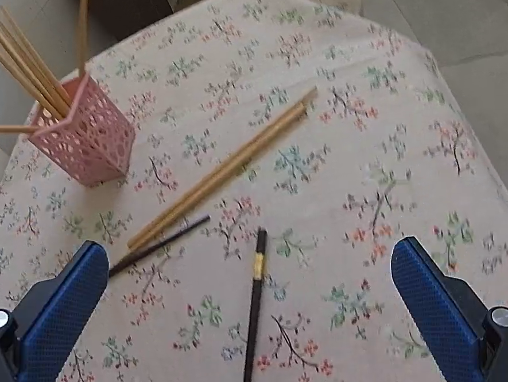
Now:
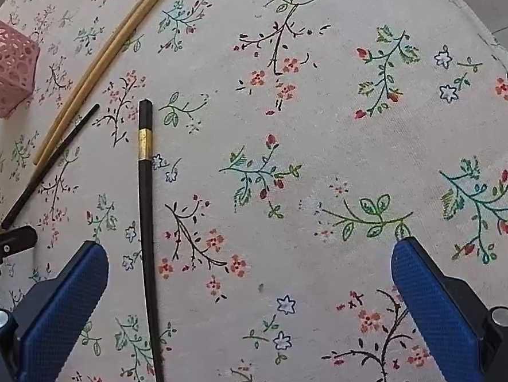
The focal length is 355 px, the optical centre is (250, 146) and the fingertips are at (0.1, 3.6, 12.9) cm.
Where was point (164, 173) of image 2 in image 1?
[273, 292]
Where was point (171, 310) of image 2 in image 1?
out of view
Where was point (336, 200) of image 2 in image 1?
[404, 331]
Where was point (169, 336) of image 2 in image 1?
out of view
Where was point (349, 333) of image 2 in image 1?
out of view
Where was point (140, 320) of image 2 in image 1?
out of view
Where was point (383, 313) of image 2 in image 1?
out of view
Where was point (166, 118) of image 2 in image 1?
[279, 248]
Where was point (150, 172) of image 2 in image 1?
[260, 288]
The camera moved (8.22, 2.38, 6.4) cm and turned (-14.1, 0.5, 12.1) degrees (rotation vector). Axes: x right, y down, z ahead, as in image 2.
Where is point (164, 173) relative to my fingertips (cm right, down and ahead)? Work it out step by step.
Same point in image 1: (273, 292)
Lens distortion: small
With the camera's turn undone = (273, 292) rotated by (14.1, -0.5, -12.1) degrees = (288, 191)
Shift in x = 288 - 164 = 124 px
Pixels from centre = 288 - 250 = 38 px
Depth = (focal length * move right - pixels from centre * move ahead) / shift = (355 * 8.22 - 38 * 6.4) / 124 = (2918.1 - 243.2) / 124 = 2674.9 / 124 = 21.6 cm
Right of the camera ≈ -5.4 cm
Down from the camera ≈ 1.7 cm
Offset = (right, down, depth) - fingertips = (-5.4, 1.7, 21.6) - (0.1, 3.6, 12.9) = (-5.5, -1.9, 8.7) cm
Between the fingers? no
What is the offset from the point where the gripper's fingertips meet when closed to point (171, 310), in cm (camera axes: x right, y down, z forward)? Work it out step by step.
Same point in image 1: out of view, so can't triangulate
Estimated depth ≈ 18.0 cm
Right of the camera ≈ -4.4 cm
Down from the camera ≈ 9.2 cm
Offset = (right, down, depth) - fingertips = (-4.4, 9.2, 18.0) - (0.1, 3.6, 12.9) = (-4.5, 5.6, 5.1) cm
Between the fingers? no
